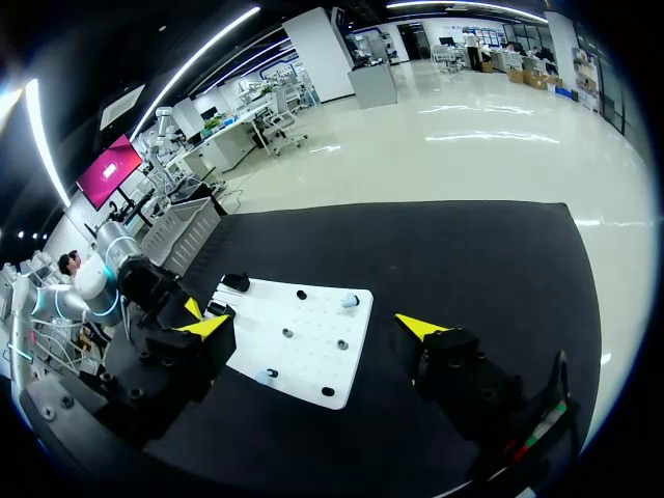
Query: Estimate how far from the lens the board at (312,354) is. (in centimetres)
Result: 25.1 centimetres
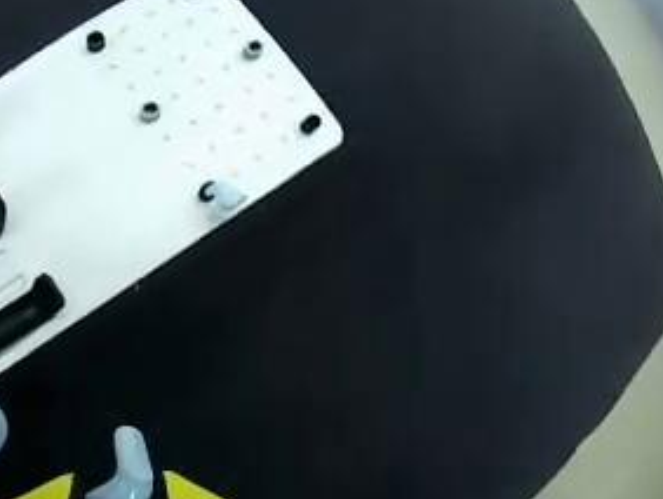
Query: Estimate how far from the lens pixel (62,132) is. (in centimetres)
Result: 26.2 centimetres
